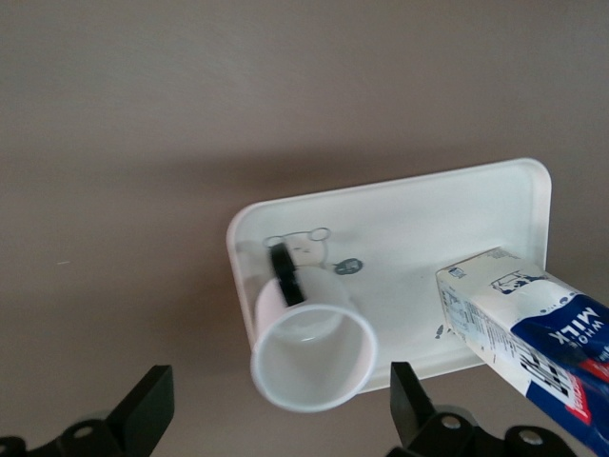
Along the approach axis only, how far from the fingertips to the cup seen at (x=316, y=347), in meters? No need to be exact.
About 0.20 meters.

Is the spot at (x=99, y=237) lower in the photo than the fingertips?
No.

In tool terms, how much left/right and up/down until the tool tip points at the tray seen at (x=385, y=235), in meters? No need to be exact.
Right 0.08 meters, up 0.04 meters.

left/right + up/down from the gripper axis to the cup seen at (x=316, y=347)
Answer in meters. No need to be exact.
Right 0.02 meters, down 0.07 meters.

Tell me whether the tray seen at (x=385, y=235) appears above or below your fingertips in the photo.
Above.

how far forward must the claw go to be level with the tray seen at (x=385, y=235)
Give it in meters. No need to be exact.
About 0.19 meters.

